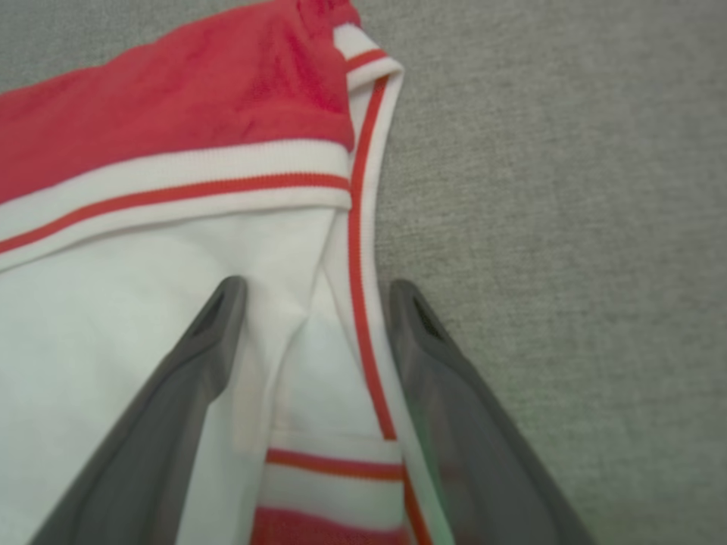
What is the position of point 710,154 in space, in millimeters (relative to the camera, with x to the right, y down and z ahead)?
(90, -31, 102)

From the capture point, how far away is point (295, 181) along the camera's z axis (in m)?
0.098

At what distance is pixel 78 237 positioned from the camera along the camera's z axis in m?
0.101

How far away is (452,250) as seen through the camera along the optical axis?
100 mm

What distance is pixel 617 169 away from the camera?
0.102 metres

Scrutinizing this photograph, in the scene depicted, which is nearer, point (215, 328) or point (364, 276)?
point (215, 328)

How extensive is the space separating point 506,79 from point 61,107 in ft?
0.452

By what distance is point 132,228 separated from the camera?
103 mm

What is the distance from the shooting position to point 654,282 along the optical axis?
9.7cm

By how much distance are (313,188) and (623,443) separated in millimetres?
98

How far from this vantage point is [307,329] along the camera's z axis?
0.098 metres

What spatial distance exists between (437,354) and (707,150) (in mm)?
92

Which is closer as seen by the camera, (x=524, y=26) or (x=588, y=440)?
(x=588, y=440)

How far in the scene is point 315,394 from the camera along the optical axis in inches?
3.79

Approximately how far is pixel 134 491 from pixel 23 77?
0.159 metres

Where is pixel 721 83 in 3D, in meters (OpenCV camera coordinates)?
(0.098, -0.052, 0.106)

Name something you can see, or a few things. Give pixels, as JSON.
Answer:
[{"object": "garment", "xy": [104, 151]}]
